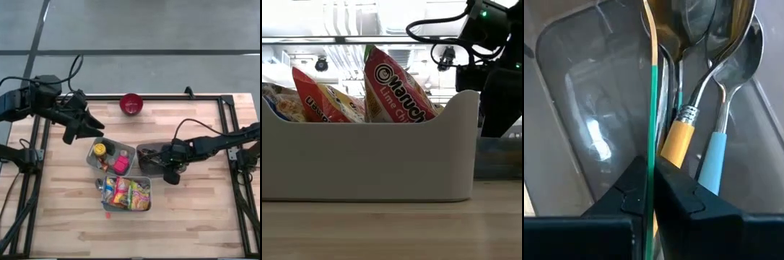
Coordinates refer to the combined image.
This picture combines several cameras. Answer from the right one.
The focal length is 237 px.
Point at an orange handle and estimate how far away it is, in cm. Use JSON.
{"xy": [675, 141], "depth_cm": 11.9}
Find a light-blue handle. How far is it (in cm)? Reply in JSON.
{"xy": [712, 156], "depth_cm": 12.7}
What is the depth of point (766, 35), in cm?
14.7
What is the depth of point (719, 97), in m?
0.140
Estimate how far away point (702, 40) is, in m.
0.135
